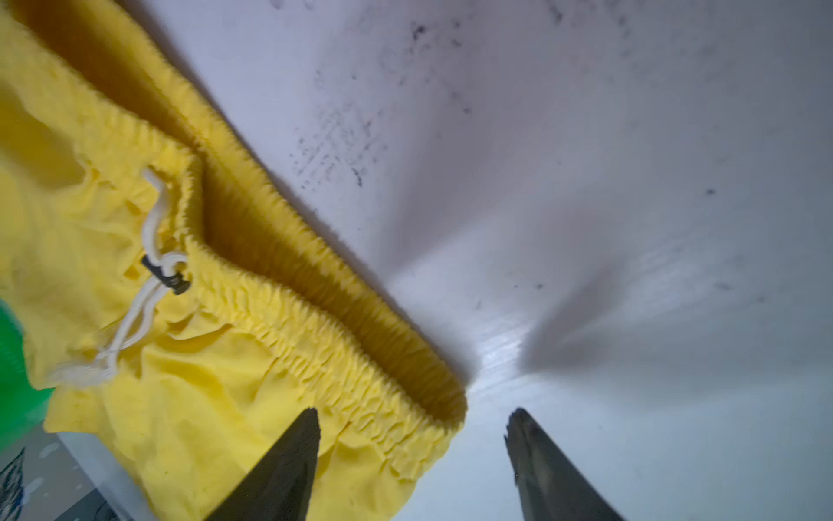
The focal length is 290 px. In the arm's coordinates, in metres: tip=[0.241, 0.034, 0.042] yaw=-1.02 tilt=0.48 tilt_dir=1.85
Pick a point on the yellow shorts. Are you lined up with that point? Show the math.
Yellow shorts: at (279, 337)
Where the gripper would land: (444, 363)
Gap right in the picture ≈ -0.076 m
Gap up in the picture ≈ 0.000 m
Picture right, in the arm's axes = (cos(yaw), sin(yaw)) = (cos(-1.02), sin(-1.02)) = (0.523, -0.852)
Picture up, in the arm's axes = (-sin(yaw), cos(yaw)) = (0.852, 0.523)
Move = gap right · picture right + gap up · picture up = -0.076 · (0.523, -0.852) + 0.000 · (0.852, 0.523) = (-0.040, 0.065) m
Target = tip + move = (0.241, 0.034) + (-0.040, 0.065) = (0.201, 0.099) m
Distance to move = √((-0.040)² + 0.065²) = 0.076 m
Lined up (within 0.02 m)? 0.076 ≥ 0.02, so no
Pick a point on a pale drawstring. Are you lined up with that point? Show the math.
Pale drawstring: at (82, 375)
Where the gripper would land: (444, 363)
Gap right in the picture ≈ -0.313 m
Gap up in the picture ≈ -0.094 m
Picture right, in the arm's axes = (cos(yaw), sin(yaw)) = (cos(-1.02), sin(-1.02)) = (0.523, -0.852)
Picture up, in the arm's axes = (-sin(yaw), cos(yaw)) = (0.852, 0.523)
Move = gap right · picture right + gap up · picture up = -0.313 · (0.523, -0.852) + (-0.094) · (0.852, 0.523) = (-0.244, 0.218) m
Target = tip + move = (0.241, 0.034) + (-0.244, 0.218) = (-0.003, 0.252) m
Distance to move = √((-0.244)² + 0.218²) = 0.327 m
Lined up (within 0.02 m)? 0.327 ≥ 0.02, so no
